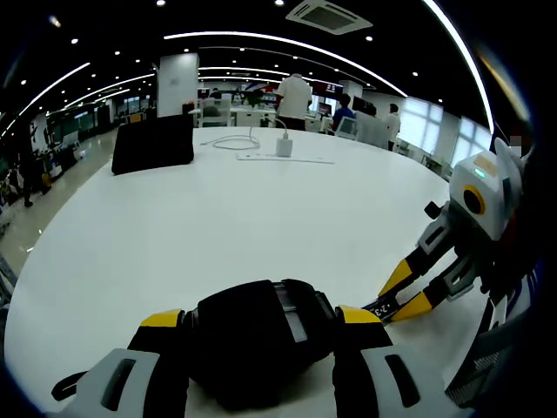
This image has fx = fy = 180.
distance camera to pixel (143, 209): 24.4 centimeters.
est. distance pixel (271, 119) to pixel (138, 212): 326.0 centimeters.
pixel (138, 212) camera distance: 23.6 centimeters.
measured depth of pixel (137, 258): 17.1 centimeters.
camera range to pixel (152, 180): 32.4 centimeters.
